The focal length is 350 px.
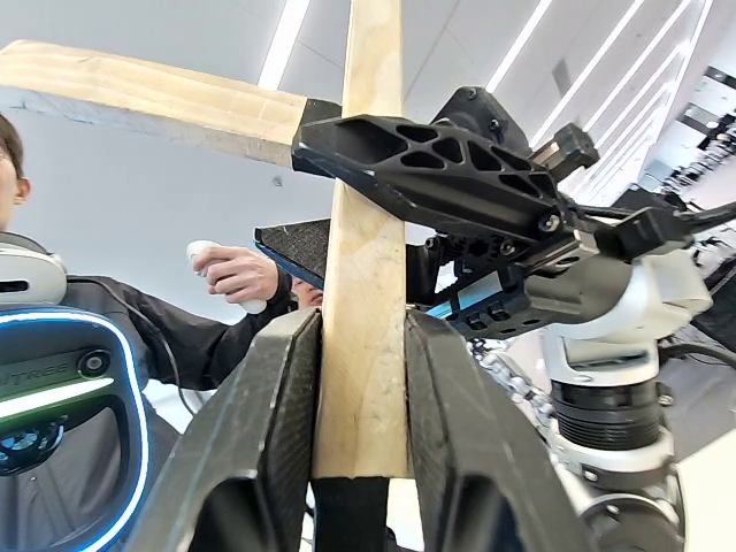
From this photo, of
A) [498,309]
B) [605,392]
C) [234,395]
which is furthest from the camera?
[605,392]

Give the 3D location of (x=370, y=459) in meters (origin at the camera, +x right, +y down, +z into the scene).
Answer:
(0.001, 0.034, 0.074)

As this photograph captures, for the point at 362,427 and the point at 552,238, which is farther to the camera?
the point at 552,238

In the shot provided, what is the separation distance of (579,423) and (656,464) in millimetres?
48

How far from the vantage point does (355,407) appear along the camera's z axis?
78 millimetres

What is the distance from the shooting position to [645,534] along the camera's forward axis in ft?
0.665

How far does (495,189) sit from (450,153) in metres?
0.018

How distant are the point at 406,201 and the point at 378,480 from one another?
0.228 feet

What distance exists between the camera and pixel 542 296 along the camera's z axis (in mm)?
122

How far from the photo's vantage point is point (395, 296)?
8.8 centimetres

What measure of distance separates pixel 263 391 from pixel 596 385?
8.52 inches

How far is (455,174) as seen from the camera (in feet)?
0.318

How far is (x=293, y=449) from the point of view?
0.209ft

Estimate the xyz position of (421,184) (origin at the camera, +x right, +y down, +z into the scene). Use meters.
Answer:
(0.016, -0.031, 0.096)

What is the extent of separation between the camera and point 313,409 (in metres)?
0.078

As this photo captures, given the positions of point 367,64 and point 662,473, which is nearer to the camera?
point 367,64

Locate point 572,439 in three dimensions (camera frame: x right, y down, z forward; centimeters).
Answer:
(13.2, 9.1, 22.3)

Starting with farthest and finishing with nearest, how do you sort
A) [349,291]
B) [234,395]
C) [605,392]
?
1. [605,392]
2. [349,291]
3. [234,395]

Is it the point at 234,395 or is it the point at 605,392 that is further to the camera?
the point at 605,392

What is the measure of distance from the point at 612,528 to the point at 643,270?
0.510 feet

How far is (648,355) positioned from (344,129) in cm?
20.7

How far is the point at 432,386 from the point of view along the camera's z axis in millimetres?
61

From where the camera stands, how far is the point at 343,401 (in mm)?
78
